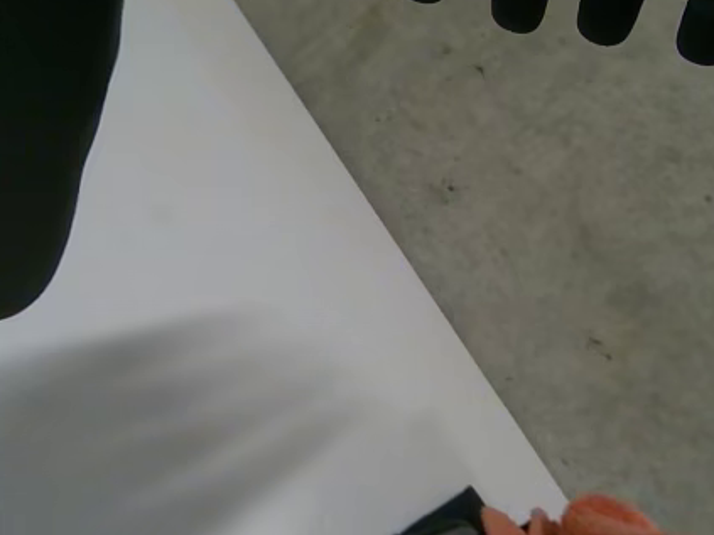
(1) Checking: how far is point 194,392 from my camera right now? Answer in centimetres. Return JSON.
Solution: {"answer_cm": 29.6}
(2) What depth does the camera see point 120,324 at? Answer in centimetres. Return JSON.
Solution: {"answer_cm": 28.6}
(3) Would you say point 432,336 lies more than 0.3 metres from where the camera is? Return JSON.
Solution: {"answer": true}
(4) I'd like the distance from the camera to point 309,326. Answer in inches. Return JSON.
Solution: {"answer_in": 16.4}
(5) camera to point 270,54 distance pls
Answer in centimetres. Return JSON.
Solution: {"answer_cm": 72.4}
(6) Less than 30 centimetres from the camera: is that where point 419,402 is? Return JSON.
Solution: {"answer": false}
